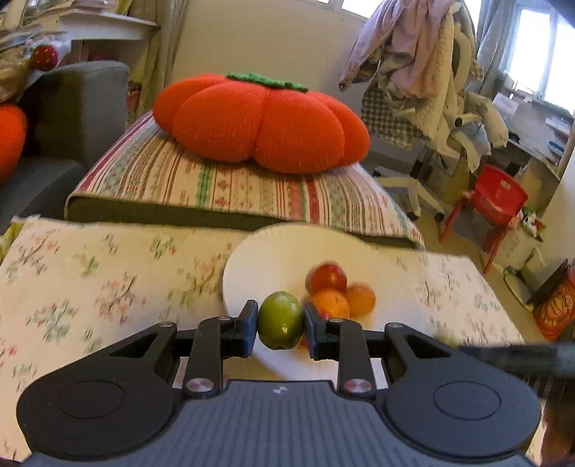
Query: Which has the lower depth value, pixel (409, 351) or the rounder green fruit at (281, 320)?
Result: Pixel (409, 351).
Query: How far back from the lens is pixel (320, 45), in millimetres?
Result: 1420mm.
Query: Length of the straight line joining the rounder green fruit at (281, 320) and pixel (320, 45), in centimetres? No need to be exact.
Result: 191cm.
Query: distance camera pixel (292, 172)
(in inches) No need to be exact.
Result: 14in.
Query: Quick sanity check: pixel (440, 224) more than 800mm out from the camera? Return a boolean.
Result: True
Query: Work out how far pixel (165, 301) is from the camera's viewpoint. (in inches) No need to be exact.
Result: 9in.
